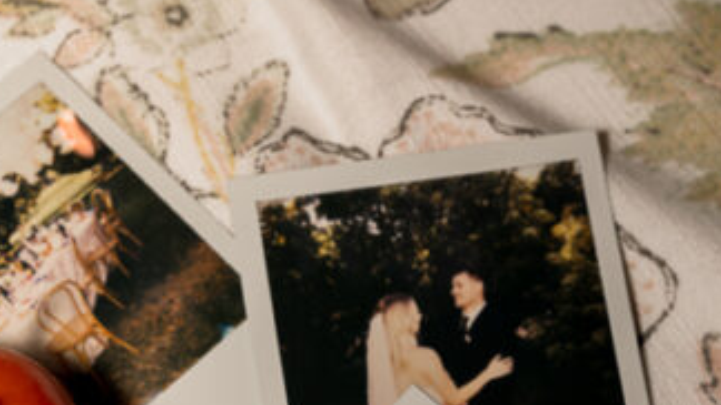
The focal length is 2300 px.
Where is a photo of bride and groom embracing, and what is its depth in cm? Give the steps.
Pixel: (448, 310)
Edges: (248, 268), (635, 350)
Apparent span = √((635 - 248)² + (350 - 268)²) = 396 px
Actual span ≈ 9.2 cm
Distance = focal length · actual span / apparent span = 2300 · 9.2 / 396 = 53.4 cm
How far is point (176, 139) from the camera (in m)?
0.549
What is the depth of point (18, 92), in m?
0.548
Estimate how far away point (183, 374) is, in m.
0.531
